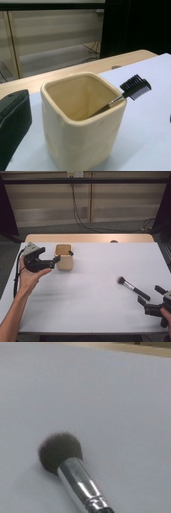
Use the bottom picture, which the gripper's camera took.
Q1. Does the spot at 121,478 lie beyond 100 mm of the camera? Reply YES or NO.
A1. YES

Q2. does the camera sit more than 400 mm from the makeup brush at pixel 93,506
Reply YES or NO.
A2. NO

Q3. Give me the range from the camera to the spot at 111,509. Use millimetres. Digits only.
A3. 189

Q4. How far do you reckon the spot at 147,479 is from the makeup brush at pixel 93,506 (millimetres)? Digits only.
A4. 61

Q5. ok so the spot at 147,479 and the spot at 33,356, which one is further away from the camera in this shot
A5. spot at 33,356

Q6. At what distance from the camera does the spot at 147,371 appear (millimetres)? Digits only.
A6. 408

Q7. Depth of the spot at 69,388 from the viewer (millimetres)? Digits only.
A7. 369

Q8. In this photo, does the spot at 113,506 lie less than 300 mm from the point the shot was taken from? Reply YES or NO.
A8. YES

